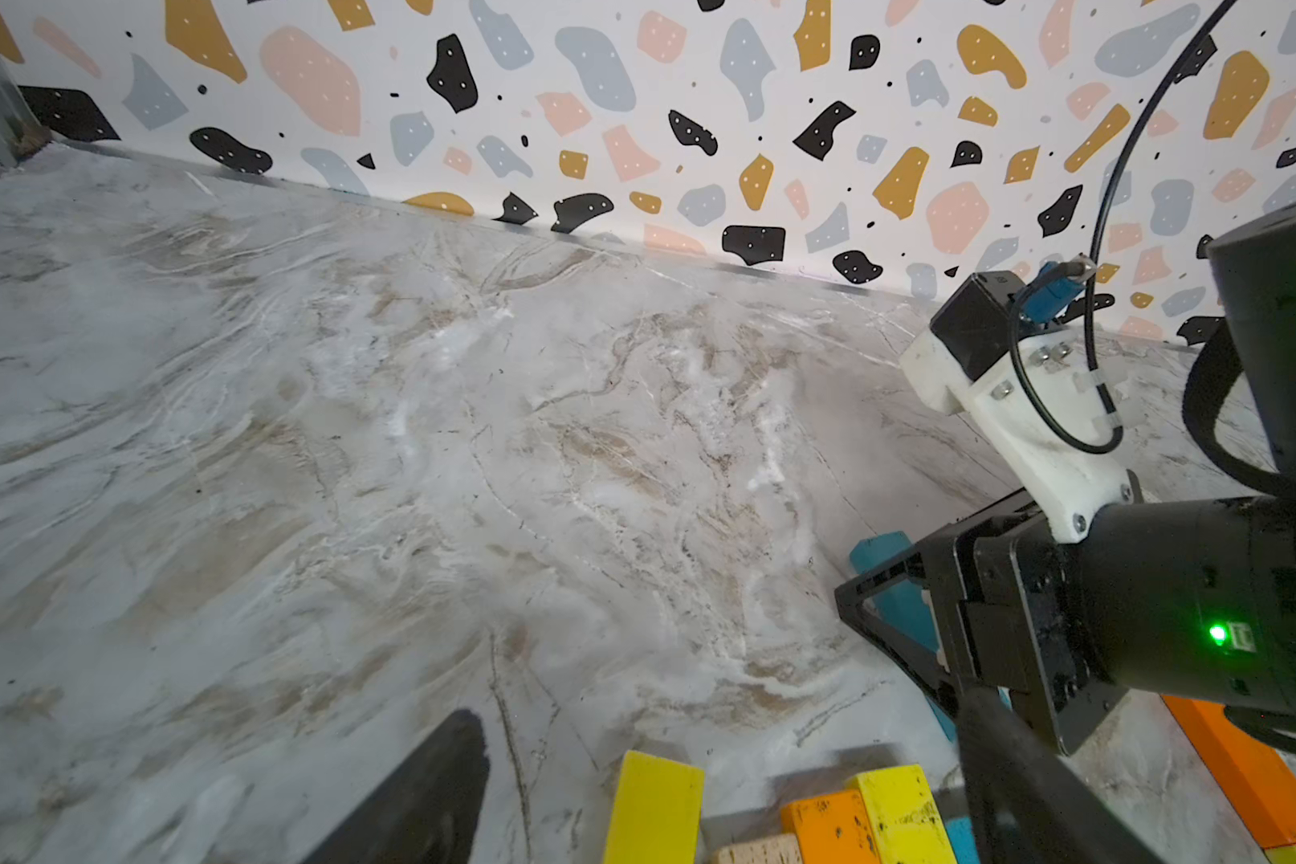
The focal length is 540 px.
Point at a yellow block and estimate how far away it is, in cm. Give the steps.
Location: (654, 823)
Edges: (611, 818), (697, 834)
Apparent size = √((697 - 611)² + (834 - 818)²) = 87 px
Actual size ≈ 3.0 cm
Depth = focal length × actual size / apparent size = 540 × 3.0 / 87 = 18.6 cm
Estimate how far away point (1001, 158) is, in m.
0.437
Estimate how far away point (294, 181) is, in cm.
41.2
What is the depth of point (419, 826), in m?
0.075
